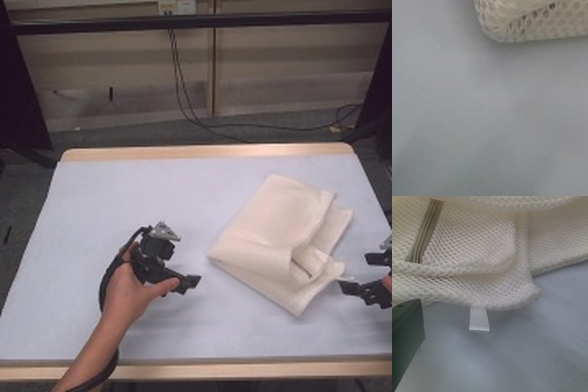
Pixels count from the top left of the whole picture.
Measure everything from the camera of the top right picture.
How far back from the spot at (417, 147) is the spot at (580, 57) along the optical axis? [centimetres] Just the number.
Answer: 3.3
Quick check: how far is the spot at (580, 57) from the spot at (568, 108)? [centimetres] Just the number.
Answer: 2.7
How far from the spot at (434, 72) is the spot at (492, 92)? [centimetres] Just the number.
Answer: 2.6
What distance is the spot at (492, 92) from the camera at? [centimetres] Just the number.
Answer: 15.2
Camera distance of the spot at (434, 72)? [centimetres] Just the number.
Answer: 15.0
i need the depth for the spot at (427, 171)
[centimetres] Just the number.
Answer: 13.2
Where along the depth axis is the spot at (568, 108), counting from the camera? [centimetres] Just the number.
Answer: 15.6
